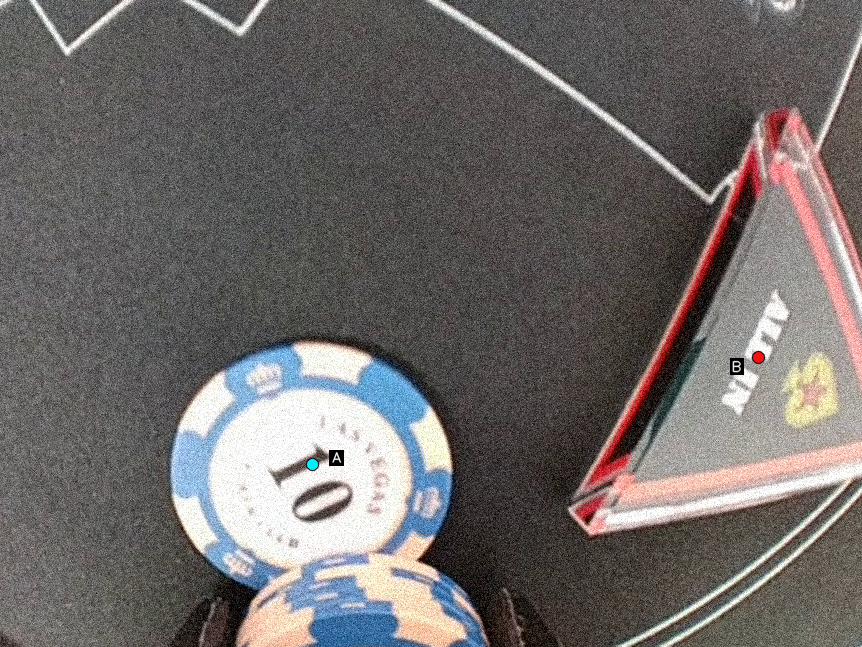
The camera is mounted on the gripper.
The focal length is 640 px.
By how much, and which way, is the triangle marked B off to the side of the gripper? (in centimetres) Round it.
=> Probably 6 cm to the right.
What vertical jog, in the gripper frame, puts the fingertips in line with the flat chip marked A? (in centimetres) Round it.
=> 3 cm up in the wrist view.
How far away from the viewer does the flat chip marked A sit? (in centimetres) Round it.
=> Roughly 9 cm.
